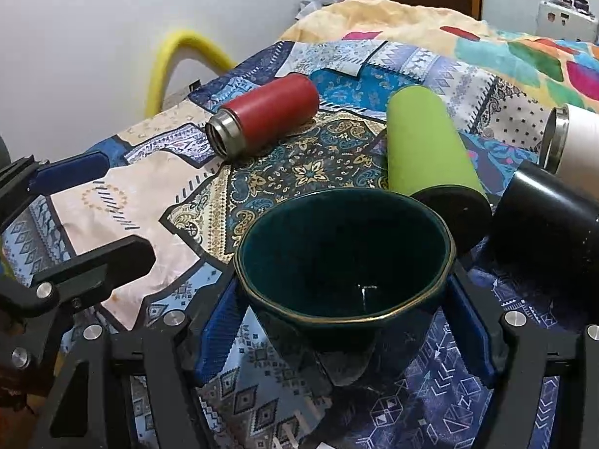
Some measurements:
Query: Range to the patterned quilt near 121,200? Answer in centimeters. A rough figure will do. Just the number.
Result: 25
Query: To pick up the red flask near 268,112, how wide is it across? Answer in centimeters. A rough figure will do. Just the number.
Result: 6
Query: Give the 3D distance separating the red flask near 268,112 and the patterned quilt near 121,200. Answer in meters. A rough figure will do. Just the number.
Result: 0.18
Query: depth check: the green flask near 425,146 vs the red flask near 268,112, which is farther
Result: red flask
